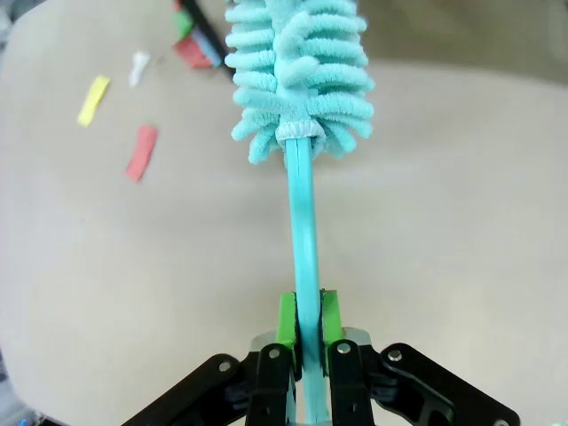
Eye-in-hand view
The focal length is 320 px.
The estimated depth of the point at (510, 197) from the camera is 24.5 cm.
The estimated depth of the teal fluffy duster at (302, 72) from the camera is 11.1 cm.
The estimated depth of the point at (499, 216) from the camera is 24.7 cm.
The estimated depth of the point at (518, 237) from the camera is 24.6 cm.
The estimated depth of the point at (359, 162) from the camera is 25.7 cm.
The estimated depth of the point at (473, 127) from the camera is 24.6 cm.
